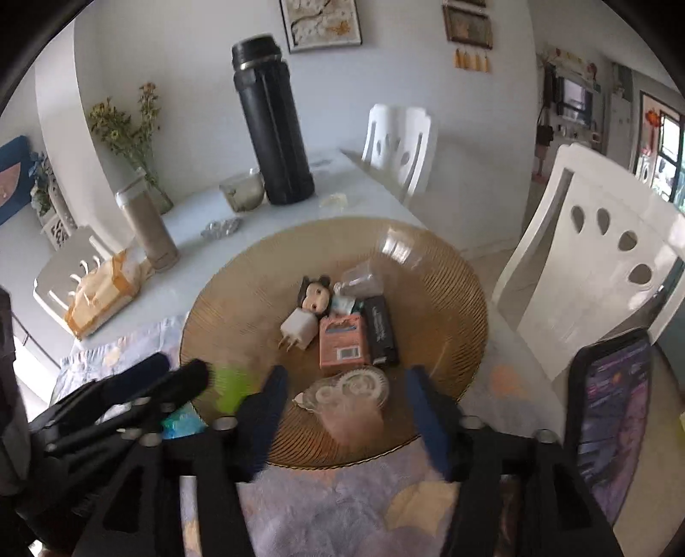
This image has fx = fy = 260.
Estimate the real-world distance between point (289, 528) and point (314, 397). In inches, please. 4.6 in
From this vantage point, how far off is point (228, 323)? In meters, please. 0.262 m
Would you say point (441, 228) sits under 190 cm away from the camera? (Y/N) Y
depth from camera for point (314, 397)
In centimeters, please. 20.9 cm
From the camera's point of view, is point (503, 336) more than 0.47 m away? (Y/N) N
